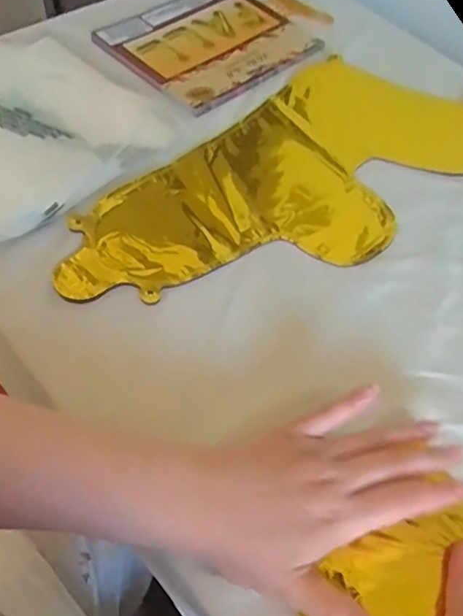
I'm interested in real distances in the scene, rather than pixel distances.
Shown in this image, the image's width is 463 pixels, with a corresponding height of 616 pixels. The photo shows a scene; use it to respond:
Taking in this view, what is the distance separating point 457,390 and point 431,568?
0.128 metres

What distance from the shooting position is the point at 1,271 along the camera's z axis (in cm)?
43.9

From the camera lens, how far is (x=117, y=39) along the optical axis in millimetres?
641

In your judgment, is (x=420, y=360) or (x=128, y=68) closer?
(x=420, y=360)

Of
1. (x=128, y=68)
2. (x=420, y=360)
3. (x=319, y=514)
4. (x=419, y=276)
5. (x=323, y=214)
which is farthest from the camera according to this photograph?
(x=128, y=68)

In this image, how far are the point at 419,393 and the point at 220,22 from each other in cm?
48.4

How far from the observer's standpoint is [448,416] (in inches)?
15.66

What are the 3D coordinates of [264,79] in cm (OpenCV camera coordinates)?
(3.5, -24.1, 61.7)

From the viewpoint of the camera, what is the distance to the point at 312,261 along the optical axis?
1.531ft

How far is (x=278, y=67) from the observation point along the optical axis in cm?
63.0

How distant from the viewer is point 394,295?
45.4 centimetres

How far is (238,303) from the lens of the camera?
435mm

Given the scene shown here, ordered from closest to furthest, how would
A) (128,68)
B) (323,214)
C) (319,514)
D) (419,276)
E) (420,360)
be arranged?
(319,514) → (420,360) → (419,276) → (323,214) → (128,68)

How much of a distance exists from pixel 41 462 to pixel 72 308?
14.1 cm

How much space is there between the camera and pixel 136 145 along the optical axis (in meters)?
0.532

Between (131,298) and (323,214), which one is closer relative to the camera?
(131,298)

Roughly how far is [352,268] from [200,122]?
0.223 meters

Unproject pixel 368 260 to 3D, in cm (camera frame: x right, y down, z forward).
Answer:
(11.2, -3.9, 47.2)

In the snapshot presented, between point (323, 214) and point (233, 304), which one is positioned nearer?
point (233, 304)

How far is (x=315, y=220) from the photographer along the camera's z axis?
518 mm

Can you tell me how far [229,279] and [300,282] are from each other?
0.055 meters

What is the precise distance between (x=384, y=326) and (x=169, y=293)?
165 mm

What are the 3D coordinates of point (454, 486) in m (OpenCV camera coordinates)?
(0.133, 0.107, 0.338)
